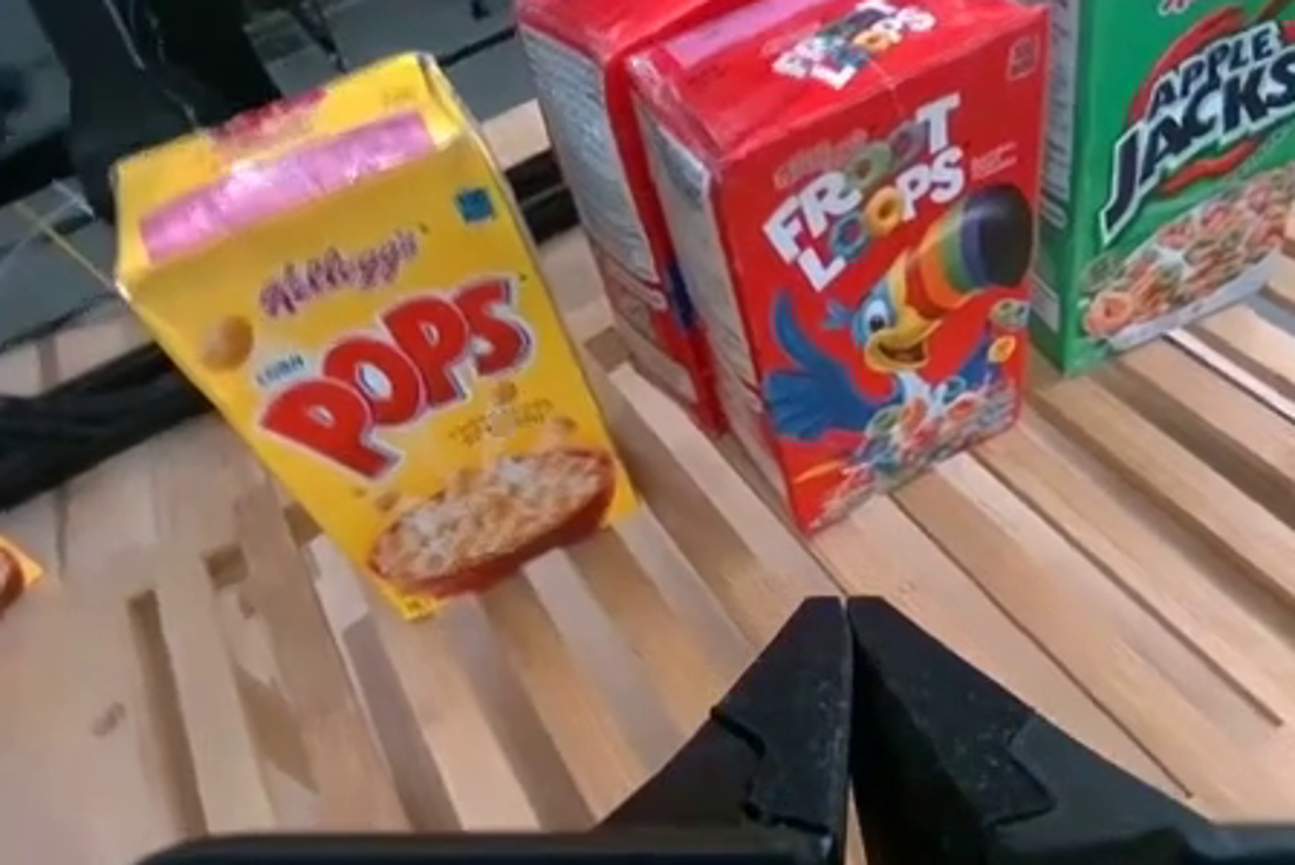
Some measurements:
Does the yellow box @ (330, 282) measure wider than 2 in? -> yes
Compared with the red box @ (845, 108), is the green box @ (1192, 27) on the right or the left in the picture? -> right
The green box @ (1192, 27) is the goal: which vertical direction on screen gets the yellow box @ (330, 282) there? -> up
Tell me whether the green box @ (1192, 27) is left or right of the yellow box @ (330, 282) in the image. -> right
